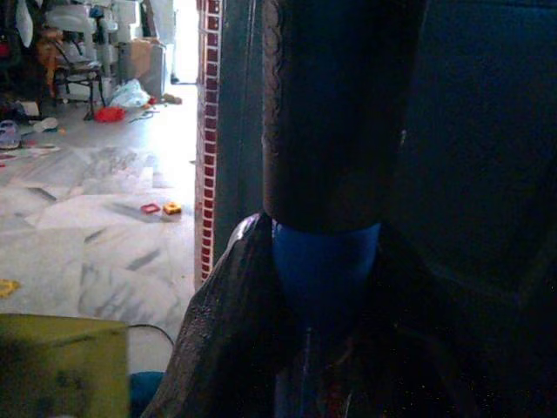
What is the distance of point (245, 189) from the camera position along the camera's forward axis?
554 mm

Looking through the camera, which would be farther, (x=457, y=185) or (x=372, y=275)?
(x=457, y=185)

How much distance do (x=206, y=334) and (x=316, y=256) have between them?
2.3cm

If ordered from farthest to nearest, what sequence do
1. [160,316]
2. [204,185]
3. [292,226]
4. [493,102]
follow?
[160,316] > [204,185] > [493,102] > [292,226]

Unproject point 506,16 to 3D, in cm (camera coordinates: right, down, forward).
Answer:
(22.8, -18.8, 35.7)

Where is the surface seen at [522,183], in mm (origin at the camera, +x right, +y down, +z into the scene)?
(272, -23, 395)

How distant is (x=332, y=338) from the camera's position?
69mm

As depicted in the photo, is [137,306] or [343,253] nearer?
[343,253]

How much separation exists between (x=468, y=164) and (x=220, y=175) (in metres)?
0.331

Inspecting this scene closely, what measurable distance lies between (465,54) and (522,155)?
0.416 ft

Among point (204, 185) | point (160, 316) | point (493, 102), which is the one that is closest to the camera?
point (493, 102)

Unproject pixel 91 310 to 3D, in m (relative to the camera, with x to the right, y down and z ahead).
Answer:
(-0.582, 0.330, 1.098)

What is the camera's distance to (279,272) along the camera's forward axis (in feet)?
0.222

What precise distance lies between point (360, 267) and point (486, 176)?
0.417 meters

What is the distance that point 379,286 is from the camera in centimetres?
6.6

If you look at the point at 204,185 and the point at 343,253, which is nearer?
the point at 343,253

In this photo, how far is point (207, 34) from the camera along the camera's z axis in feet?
1.467

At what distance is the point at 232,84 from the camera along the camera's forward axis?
47.0 centimetres

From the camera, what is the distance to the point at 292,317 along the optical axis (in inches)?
2.73

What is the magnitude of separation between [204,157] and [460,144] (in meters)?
0.333

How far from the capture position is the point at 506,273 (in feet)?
1.423

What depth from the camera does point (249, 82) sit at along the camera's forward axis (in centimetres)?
47.4
